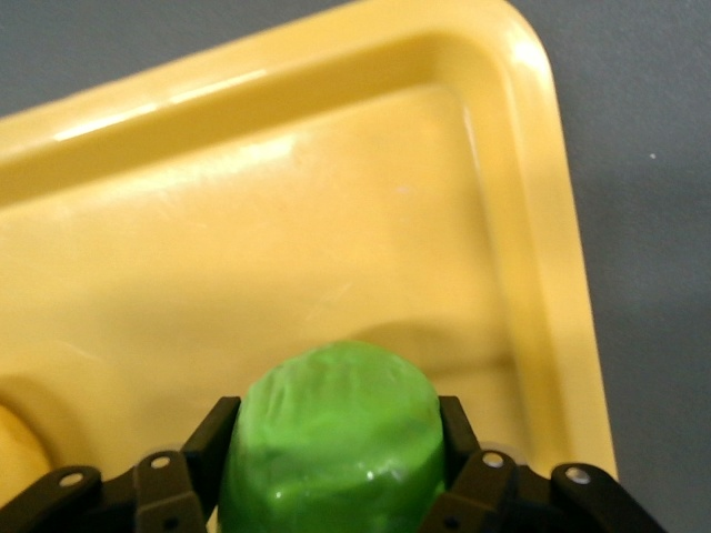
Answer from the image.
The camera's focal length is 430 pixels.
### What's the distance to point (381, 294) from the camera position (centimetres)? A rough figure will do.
It's roughly 18 cm from the lens.

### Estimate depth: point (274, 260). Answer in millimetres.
Its depth is about 180 mm.

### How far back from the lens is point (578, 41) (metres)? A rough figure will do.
Somewhere near 0.15 m.

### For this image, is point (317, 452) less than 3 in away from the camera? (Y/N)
N

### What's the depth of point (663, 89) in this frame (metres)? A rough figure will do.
Maybe 0.15 m.

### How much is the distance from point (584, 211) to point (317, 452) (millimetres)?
The distance is about 131 mm.

